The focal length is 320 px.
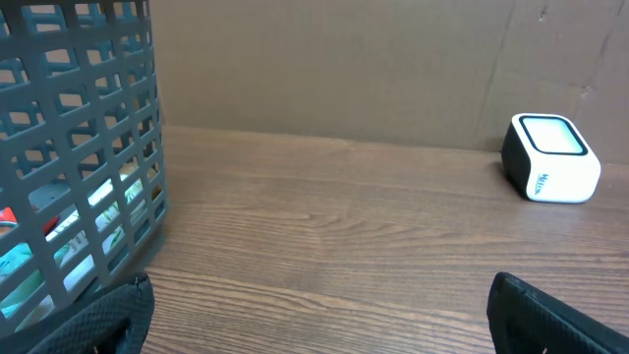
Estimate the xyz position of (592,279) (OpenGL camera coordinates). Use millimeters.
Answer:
(280, -103, -320)

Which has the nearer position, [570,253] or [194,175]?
[570,253]

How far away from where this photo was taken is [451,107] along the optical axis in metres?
0.568

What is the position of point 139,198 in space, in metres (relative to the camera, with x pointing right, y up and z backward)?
(-0.158, -0.018, -0.283)

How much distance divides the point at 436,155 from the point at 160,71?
1.879 feet

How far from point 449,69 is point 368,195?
27.2 centimetres

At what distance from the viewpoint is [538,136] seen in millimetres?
449

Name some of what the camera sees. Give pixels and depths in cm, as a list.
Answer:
- white barcode scanner (552, 167): 41.7 cm

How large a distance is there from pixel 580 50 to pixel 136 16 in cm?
60.2

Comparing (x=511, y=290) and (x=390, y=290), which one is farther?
(x=390, y=290)

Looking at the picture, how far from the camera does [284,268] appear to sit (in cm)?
33.0

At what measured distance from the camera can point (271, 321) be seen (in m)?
0.276

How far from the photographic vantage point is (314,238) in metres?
0.370

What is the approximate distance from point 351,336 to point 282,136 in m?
0.436

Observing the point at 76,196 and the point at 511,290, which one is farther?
the point at 76,196

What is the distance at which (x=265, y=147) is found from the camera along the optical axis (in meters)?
0.585

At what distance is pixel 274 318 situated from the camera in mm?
279

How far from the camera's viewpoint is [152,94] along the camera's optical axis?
0.286 metres
